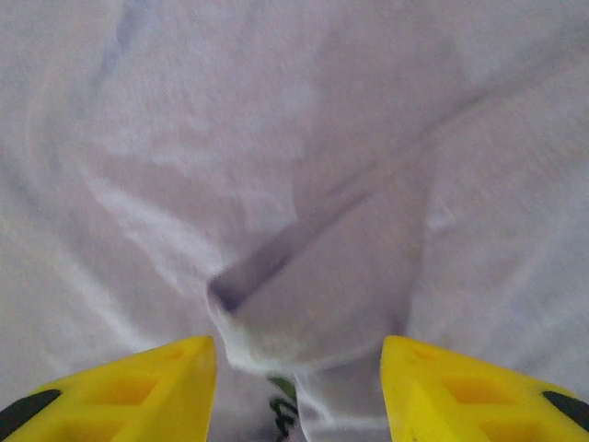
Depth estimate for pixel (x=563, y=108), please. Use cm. 10.6 centimetres
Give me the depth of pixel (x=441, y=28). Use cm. 11.0 centimetres
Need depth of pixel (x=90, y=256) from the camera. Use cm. 15.6 centimetres
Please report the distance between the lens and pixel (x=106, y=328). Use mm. 162 millimetres
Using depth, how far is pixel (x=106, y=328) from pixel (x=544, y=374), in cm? 17.6 centimetres
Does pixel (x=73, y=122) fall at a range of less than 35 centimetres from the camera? yes
